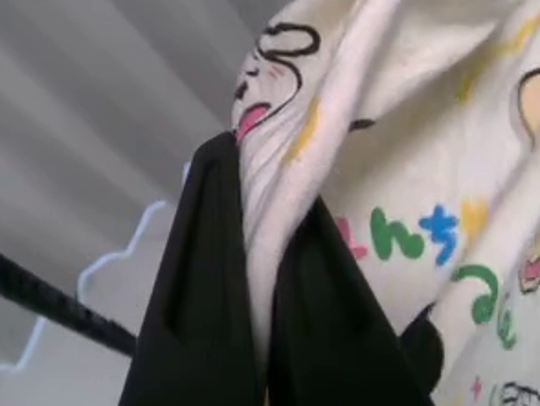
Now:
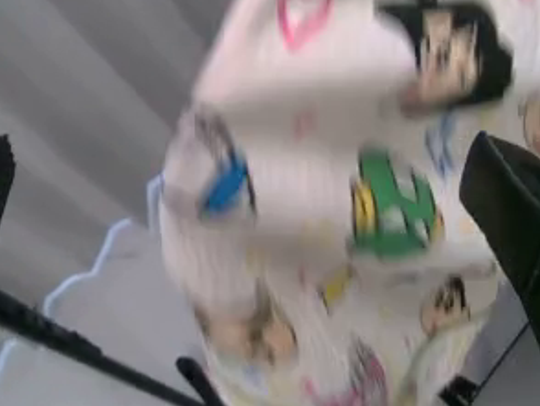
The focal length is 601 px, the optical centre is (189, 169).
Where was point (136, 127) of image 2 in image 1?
[175, 111]
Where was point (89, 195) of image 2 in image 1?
[124, 177]
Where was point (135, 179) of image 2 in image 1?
[169, 159]
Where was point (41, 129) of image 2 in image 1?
[81, 110]
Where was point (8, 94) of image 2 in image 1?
[50, 75]
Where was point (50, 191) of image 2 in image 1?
[87, 172]
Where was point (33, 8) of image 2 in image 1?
out of view
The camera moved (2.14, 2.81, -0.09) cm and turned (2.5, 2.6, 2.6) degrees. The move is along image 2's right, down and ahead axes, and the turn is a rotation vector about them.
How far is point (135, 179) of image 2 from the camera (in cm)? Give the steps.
In image 1: (169, 159)
Lens distortion: small
Without the rotation = (169, 159) rotated by (-2.5, -2.6, -2.6) degrees = (142, 187)
Parallax in y = 187 - 179 = 8 px, too small to triangulate
Estimated depth ≈ 155.8 cm
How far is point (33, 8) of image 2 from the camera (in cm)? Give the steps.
In image 1: out of view, so can't triangulate
Estimated depth ≈ 120.8 cm
